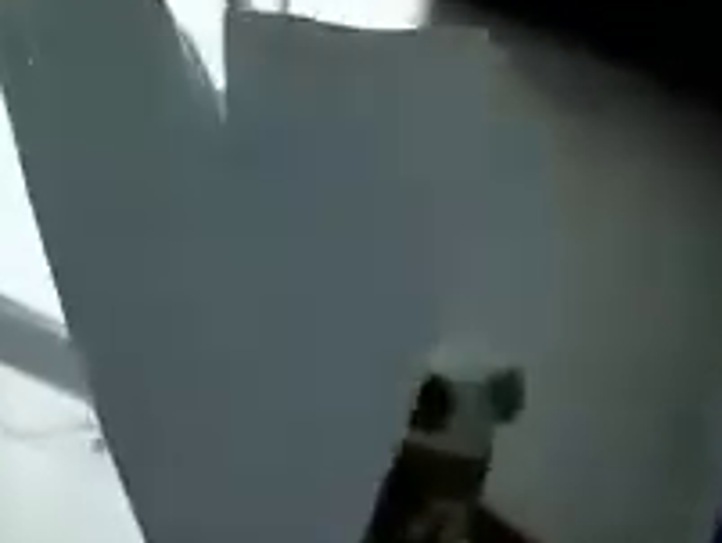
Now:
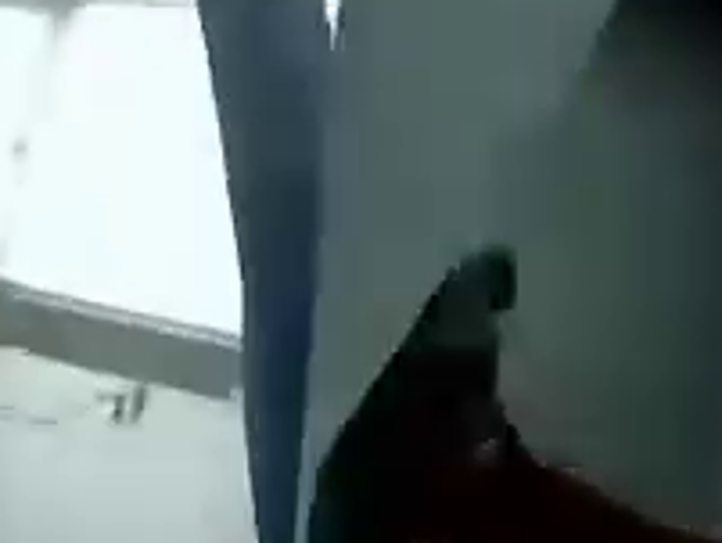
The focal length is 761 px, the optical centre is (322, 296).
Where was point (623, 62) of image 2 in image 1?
[642, 167]
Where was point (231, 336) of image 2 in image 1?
hidden
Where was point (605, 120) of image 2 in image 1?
[612, 229]
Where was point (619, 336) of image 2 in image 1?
[596, 441]
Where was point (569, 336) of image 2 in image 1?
[547, 435]
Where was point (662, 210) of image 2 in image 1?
[656, 324]
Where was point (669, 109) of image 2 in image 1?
[677, 226]
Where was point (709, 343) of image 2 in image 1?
[684, 459]
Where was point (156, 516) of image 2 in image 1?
out of view
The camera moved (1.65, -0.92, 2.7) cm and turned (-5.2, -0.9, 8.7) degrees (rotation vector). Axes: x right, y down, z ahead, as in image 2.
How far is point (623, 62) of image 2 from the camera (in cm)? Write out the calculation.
Match in image 1: (642, 167)
Lens distortion: too large to triangulate
Estimated depth ≈ 237.7 cm
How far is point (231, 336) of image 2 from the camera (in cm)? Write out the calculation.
Match in image 1: hidden, so can't triangulate
Estimated depth ≈ 247.7 cm
